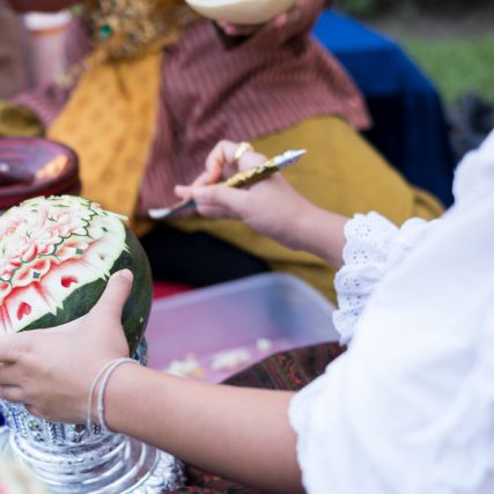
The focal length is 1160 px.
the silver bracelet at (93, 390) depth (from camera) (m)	0.949
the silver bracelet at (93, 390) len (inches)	2.4
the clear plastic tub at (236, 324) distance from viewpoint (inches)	59.9
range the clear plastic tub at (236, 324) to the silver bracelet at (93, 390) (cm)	58.8
